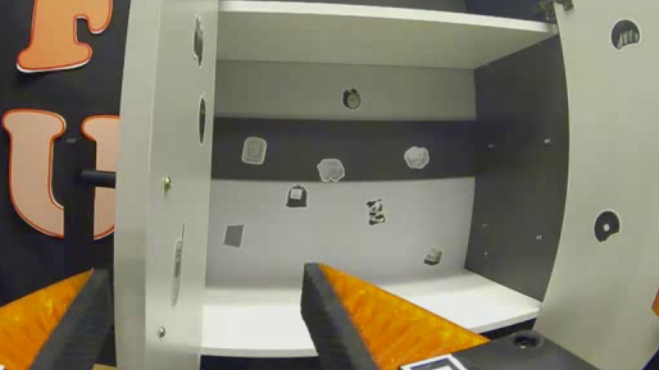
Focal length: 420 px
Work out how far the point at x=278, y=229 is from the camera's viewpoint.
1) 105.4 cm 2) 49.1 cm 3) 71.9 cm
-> 3)
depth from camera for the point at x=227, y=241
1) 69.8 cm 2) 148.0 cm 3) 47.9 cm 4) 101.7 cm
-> 1)
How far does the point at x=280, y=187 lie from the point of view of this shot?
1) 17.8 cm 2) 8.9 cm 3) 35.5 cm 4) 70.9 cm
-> 4)
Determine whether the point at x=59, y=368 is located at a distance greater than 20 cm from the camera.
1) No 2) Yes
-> 1)
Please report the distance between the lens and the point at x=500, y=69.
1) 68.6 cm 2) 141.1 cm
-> 1)
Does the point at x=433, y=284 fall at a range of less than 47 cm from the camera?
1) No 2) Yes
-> 1)
